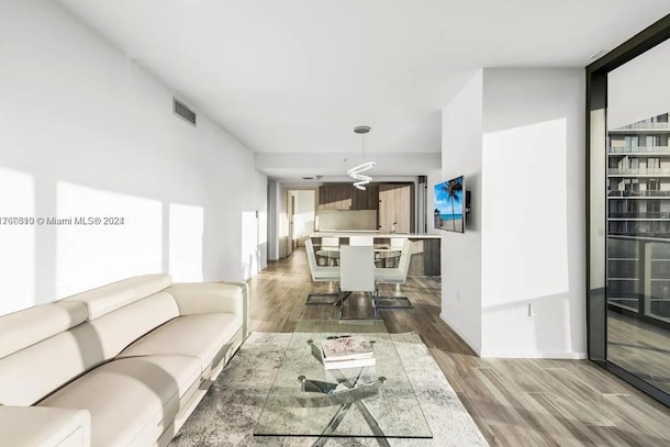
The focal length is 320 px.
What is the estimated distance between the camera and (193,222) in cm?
411

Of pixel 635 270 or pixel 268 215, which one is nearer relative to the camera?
pixel 635 270

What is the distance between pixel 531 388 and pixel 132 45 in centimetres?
421

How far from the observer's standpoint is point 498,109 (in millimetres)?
3116

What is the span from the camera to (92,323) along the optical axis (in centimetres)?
200

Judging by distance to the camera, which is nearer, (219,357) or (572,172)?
(219,357)

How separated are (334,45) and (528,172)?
7.02 feet

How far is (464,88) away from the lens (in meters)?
3.55

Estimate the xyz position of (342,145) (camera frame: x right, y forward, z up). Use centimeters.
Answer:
(14, 648, 156)

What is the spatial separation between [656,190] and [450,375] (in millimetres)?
2329

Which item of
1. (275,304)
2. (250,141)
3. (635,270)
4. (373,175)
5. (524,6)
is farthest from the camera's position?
(373,175)

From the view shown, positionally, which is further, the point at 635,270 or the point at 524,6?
the point at 635,270

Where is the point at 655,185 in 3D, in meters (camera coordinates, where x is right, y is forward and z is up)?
(2.72, 2.77, 0.33)

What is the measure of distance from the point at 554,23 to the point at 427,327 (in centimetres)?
317

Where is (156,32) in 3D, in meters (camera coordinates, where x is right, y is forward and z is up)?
(-1.36, 2.46, 1.46)

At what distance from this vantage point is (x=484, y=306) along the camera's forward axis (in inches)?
123

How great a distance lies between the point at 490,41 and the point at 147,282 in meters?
3.41

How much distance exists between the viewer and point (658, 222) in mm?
2776

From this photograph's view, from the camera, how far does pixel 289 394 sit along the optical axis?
1763 mm

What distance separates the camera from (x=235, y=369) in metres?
2.80

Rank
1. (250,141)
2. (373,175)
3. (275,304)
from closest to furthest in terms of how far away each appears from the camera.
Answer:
(275,304) < (250,141) < (373,175)

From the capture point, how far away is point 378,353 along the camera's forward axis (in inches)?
86.0

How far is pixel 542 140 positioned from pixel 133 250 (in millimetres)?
3935
